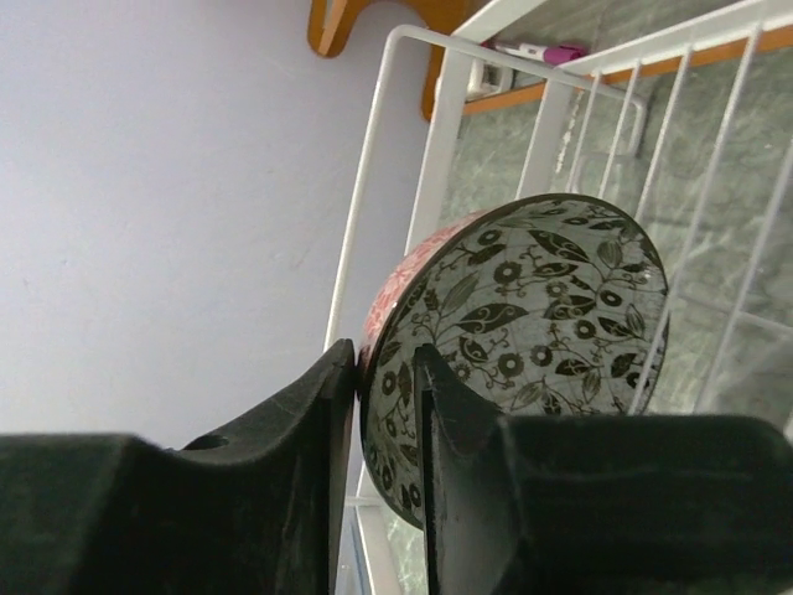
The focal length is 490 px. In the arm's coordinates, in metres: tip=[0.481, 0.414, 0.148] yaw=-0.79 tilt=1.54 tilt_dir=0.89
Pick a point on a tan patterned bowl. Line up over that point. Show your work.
Tan patterned bowl: pixel (538, 294)
Spot straight below the gripper: (743, 396)
Offset right in the image: about -0.007 m
Offset up in the image: about 0.035 m
Image right, in the arm's axes = (cos(yaw), sin(yaw)) = (cos(-0.79), sin(-0.79)) = (0.704, -0.710)
Image up, in the arm's axes = (-sin(yaw), cos(yaw)) = (0.710, 0.704)
Move = offset right * image right + offset up * image up = -0.007 * (0.704, -0.710) + 0.035 * (0.710, 0.704) = (0.020, 0.030) m
Target = tip + move = (0.481, 0.414) + (0.020, 0.030) = (0.501, 0.444) m
Length of the move = sqrt(0.020^2 + 0.030^2) = 0.036 m
Lined up to begin with (within 0.02 m)? 0.036 >= 0.02, so no
